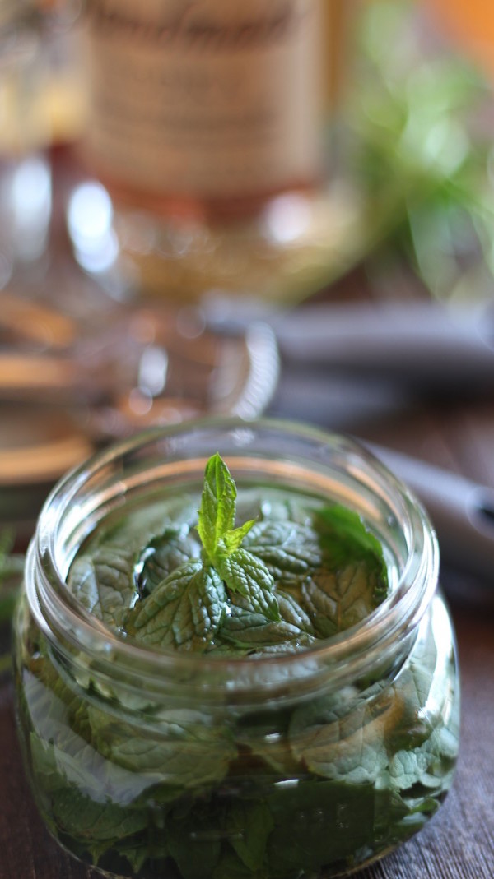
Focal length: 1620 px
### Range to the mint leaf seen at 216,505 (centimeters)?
~33.2 centimeters

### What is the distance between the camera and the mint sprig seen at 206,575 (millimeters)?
~323 millimeters

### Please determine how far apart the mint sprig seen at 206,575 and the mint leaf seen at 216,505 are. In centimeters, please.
~1.7 centimeters

